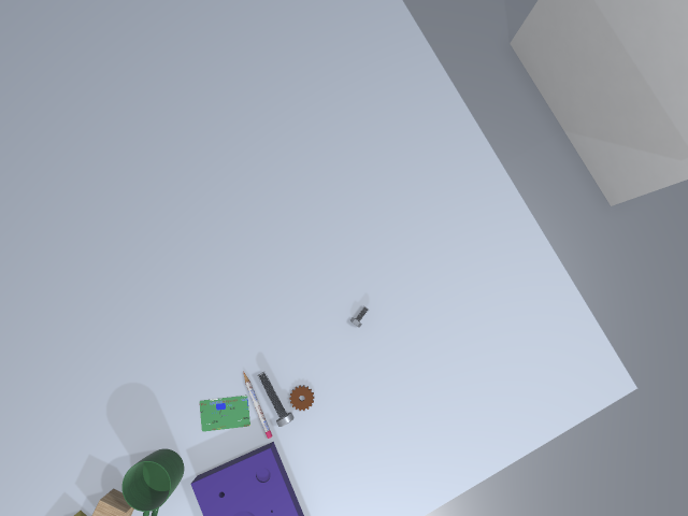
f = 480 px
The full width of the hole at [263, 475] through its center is 2.5 centimetres.
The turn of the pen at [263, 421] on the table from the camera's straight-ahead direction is 27°.
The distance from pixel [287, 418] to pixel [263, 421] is 4.9 centimetres.
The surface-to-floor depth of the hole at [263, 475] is 0.5 centimetres.
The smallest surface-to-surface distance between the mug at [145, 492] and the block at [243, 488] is 2.1 centimetres.
